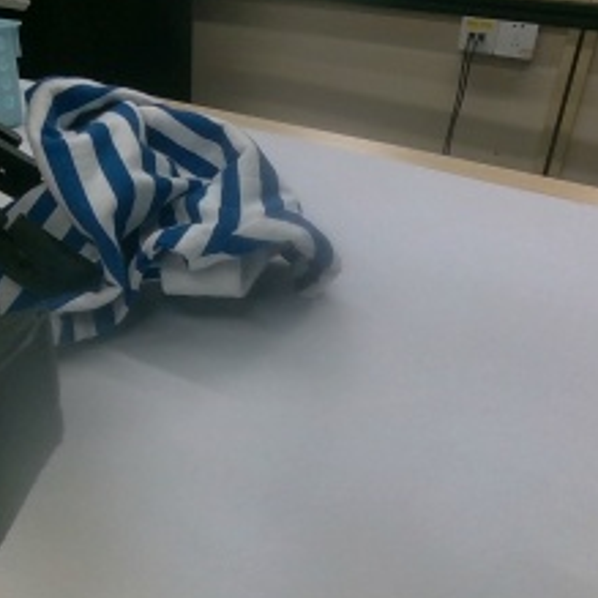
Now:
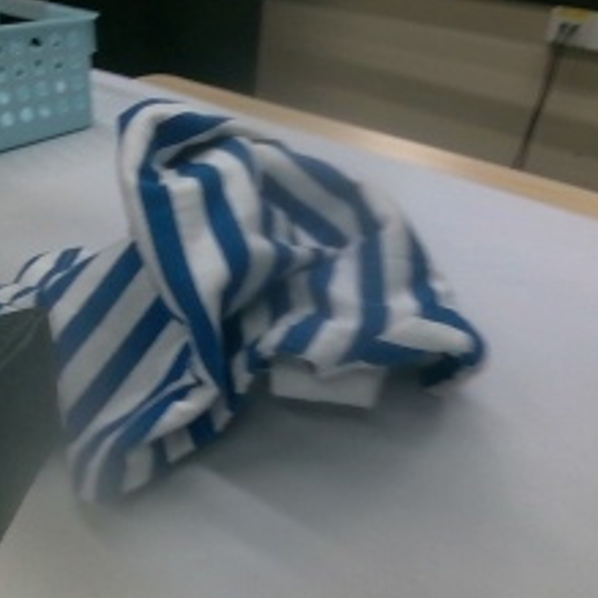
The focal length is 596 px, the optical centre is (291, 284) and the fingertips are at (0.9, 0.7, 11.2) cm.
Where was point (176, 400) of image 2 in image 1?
[85, 292]
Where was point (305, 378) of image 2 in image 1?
[185, 275]
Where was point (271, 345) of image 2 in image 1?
[151, 245]
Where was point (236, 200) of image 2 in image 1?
[121, 146]
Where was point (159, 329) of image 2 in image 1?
[76, 250]
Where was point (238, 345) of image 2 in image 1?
[135, 254]
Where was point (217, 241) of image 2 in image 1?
[106, 177]
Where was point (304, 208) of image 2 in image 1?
[184, 152]
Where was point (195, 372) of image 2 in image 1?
[105, 278]
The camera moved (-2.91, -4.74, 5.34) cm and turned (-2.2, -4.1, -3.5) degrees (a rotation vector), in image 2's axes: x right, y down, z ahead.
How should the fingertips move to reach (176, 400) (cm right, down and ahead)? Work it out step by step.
Match in image 1: (85, 292)
Lens distortion: small
Without the rotation = (85, 292) rotated by (2.2, 4.1, 3.5) degrees = (132, 258)
Disparity in y = 258 − 400 = -142 px
Pixels from centre = 258 − 284 = -26 px
Depth = (focal length × move down − pixels from centre × move ahead) ÷ disparity = (596 × (-4.74) − (-26) × 5.34) ÷ (-142) = (-2825.04 − (-138.84)) ÷ (-142) = -2686.2 ÷ (-142) = 18.9 cm
Right of the camera = (x − centre x) × depth ÷ focal length = (176 − 291) × 18.9 ÷ 596 = -3.6 cm
Down from the camera = (y − centre y) × depth ÷ focal length = (400 − 284) × 18.9 ÷ 596 = 3.7 cm
From the fingertips = (right, down, depth) − fingertips = (-3.6, 3.7, 18.9) − (0.9, 0.7, 11.2) = (-4.5, 3.0, 7.7) cm
Between the fingers? no
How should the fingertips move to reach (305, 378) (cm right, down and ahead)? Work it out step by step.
Match in image 1: (185, 275)
Lens distortion: small
Without the rotation = (185, 275) rotated by (2.2, 4.1, 3.5) degrees = (230, 247)
Disparity in y = 247 − 378 = -131 px
Pixels from centre = 247 − 284 = -37 px
Depth = (focal length × move down − pixels from centre × move ahead) ÷ disparity = (596 × (-4.74) − (-37) × 5.34) ÷ (-131) = (-2825.04 − (-197.58)) ÷ (-131) = -2627.46 ÷ (-131) = 20.1 cm
Right of the camera = (x − centre x) × depth ÷ focal length = (305 − 291) × 20.1 ÷ 596 = 0.5 cm
Down from the camera = (y − centre y) × depth ÷ focal length = (378 − 284) × 20.1 ÷ 596 = 3.2 cm
From the fingertips = (right, down, depth) − fingertips = (0.5, 3.2, 20.1) − (0.9, 0.7, 11.2) = (-0.4, 2.5, 8.9) cm
Between the fingers? no
